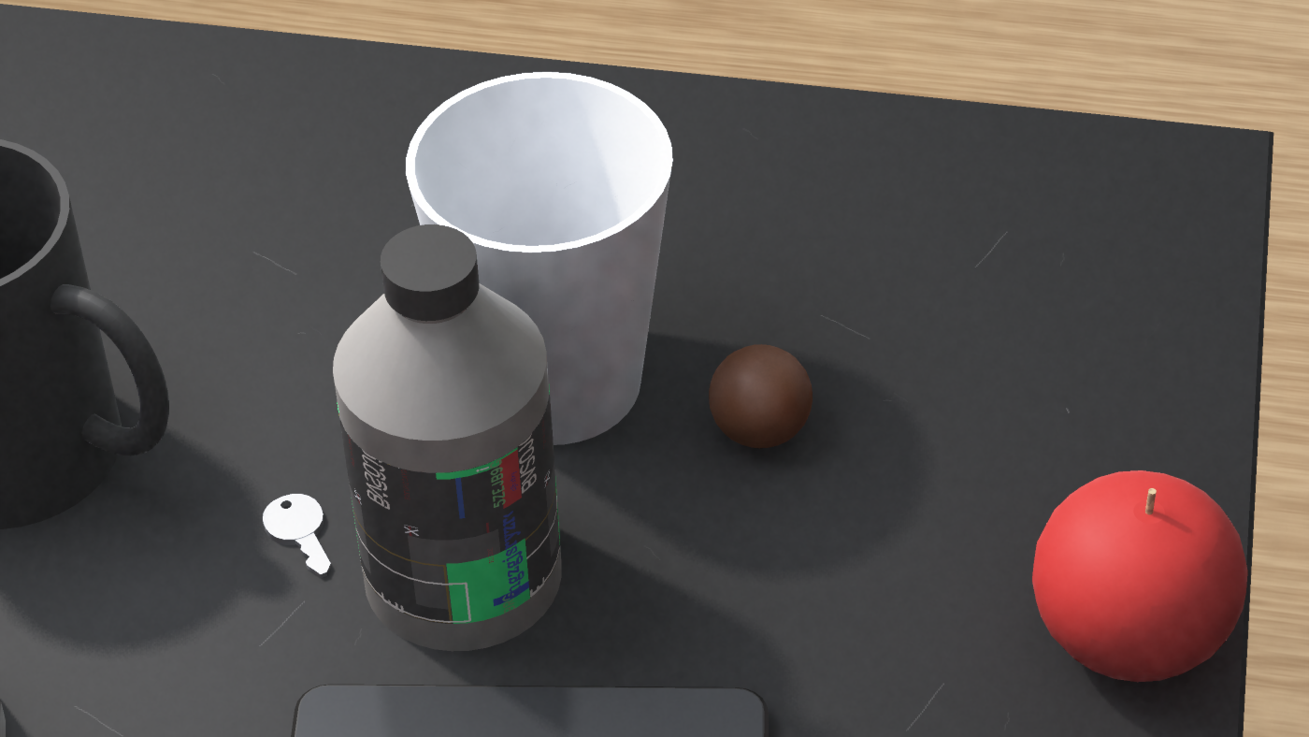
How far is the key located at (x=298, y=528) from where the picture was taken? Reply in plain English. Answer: From the look of it, the key located at (x=298, y=528) is 1030 mm from the camera.
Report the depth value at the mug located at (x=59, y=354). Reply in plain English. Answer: The depth of the mug located at (x=59, y=354) is 997 mm.
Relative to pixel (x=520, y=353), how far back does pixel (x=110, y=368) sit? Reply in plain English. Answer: Subtracting the depth of pixel (x=520, y=353) from that of pixel (x=110, y=368) gives 162 mm.
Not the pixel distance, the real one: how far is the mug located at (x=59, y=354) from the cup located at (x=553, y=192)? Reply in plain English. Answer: distance from the mug located at (x=59, y=354) to the cup located at (x=553, y=192) is roughly 189 mm
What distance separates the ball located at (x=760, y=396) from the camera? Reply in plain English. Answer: The distance between the lens and the ball located at (x=760, y=396) is 1029 mm.
